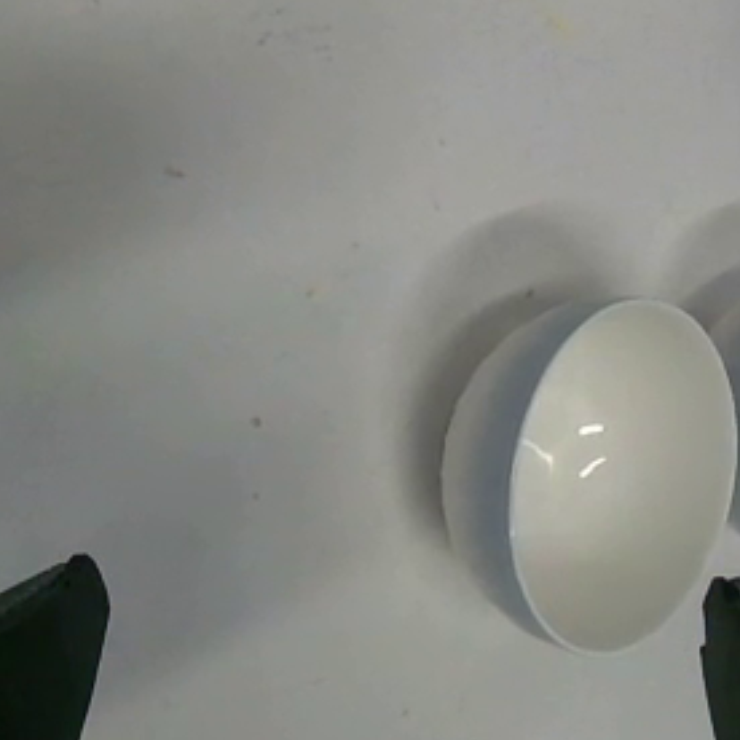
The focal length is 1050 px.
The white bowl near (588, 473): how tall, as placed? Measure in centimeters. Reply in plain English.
As it sits, the white bowl near (588, 473) is 6.3 cm tall.
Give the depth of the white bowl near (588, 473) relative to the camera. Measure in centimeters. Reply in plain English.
The white bowl near (588, 473) has a depth from the camera of 40.9 cm.
